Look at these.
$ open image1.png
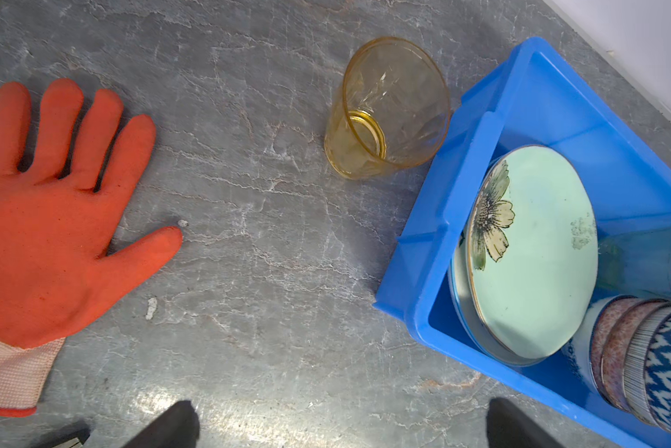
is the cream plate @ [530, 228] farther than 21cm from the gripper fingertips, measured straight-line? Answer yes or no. Yes
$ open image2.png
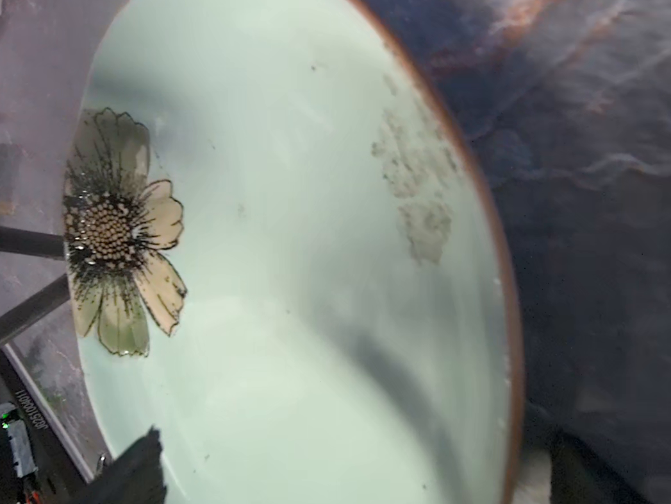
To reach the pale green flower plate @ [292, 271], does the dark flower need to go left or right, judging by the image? right
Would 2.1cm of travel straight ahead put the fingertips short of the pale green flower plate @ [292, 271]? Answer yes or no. Yes
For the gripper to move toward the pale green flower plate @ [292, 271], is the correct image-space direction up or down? up
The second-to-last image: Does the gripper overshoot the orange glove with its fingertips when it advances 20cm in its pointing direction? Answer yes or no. Yes
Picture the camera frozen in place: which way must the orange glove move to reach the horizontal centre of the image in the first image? right
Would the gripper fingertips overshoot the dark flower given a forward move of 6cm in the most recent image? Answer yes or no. No
